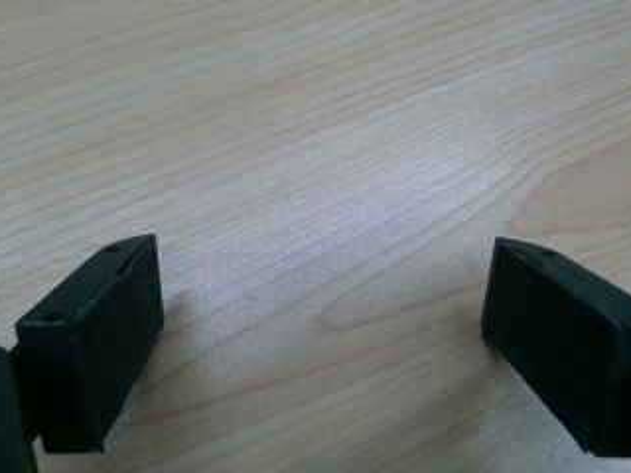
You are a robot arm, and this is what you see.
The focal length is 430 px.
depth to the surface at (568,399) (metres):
0.072
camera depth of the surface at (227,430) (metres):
0.091
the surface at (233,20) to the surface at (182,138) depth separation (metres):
0.028
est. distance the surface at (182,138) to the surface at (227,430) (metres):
0.084
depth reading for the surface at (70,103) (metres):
0.132
